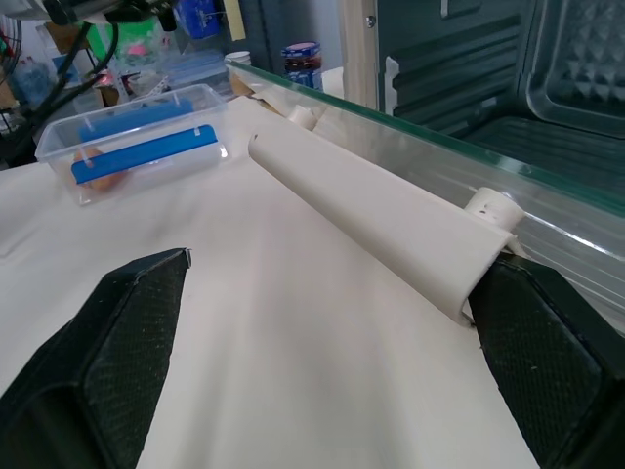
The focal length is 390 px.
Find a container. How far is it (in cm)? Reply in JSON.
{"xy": [137, 141], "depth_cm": 39.5}
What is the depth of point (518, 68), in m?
0.331
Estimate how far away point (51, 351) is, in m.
0.060
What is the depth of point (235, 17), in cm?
87.6
